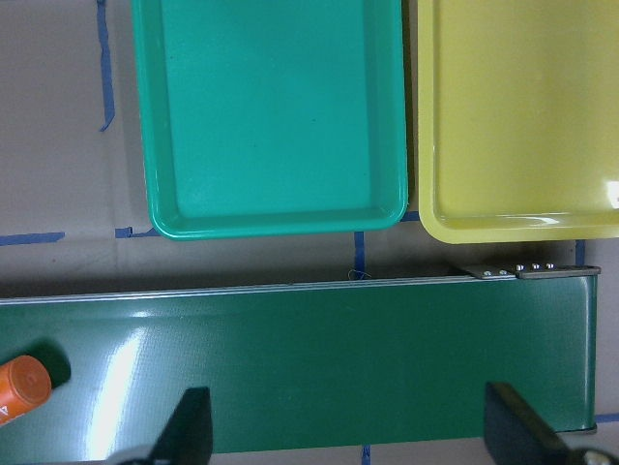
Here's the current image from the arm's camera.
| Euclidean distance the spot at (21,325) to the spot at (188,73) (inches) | 10.9 |
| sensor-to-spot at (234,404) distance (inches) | 16.1 |
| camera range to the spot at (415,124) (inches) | 17.7 |
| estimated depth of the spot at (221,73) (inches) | 17.4 |
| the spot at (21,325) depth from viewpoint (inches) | 15.6 |
